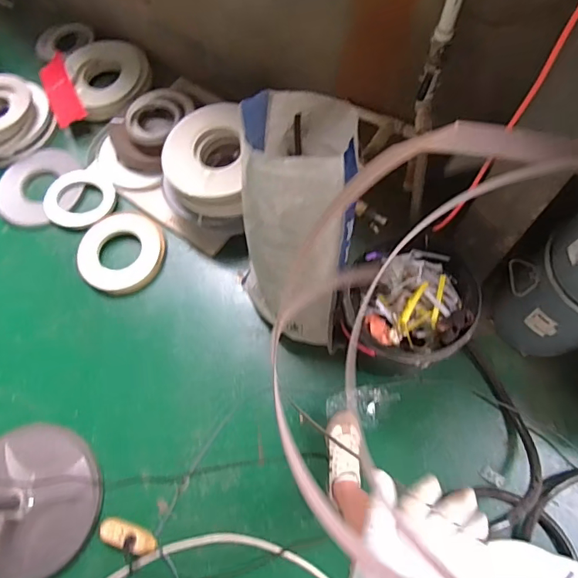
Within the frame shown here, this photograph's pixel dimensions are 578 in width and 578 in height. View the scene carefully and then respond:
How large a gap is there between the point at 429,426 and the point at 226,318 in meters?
0.729

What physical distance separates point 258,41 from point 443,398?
4.368 ft

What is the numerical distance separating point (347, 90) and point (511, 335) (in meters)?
0.932

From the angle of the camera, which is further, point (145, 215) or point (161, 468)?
point (145, 215)

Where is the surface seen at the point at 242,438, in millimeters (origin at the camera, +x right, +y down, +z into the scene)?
(-145, 464, 1369)

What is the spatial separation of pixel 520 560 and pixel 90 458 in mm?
1214

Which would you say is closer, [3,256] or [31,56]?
[3,256]

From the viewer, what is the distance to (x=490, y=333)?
1.420 meters

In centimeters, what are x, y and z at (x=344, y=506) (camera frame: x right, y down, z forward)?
(14.6, 58.3, 117.9)

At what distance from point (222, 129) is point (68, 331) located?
85.7 cm

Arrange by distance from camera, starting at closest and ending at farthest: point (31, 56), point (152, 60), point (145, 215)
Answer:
point (145, 215) < point (152, 60) < point (31, 56)

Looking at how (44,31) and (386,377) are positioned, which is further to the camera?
(44,31)

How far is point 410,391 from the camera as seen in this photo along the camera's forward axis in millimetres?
1343

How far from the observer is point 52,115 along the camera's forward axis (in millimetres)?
1847

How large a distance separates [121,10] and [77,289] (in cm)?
110.1

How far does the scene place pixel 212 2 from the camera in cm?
152.4

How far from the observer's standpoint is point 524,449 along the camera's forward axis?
1269 millimetres

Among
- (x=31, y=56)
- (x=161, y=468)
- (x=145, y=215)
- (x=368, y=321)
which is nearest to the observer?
(x=368, y=321)

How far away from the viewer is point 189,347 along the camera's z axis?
4.949 feet

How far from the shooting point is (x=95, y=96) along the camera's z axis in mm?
1927

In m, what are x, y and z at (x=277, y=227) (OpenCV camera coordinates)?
(-0.030, -0.144, 1.095)

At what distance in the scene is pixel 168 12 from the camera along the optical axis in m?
1.652

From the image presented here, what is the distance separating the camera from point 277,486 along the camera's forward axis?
1341mm
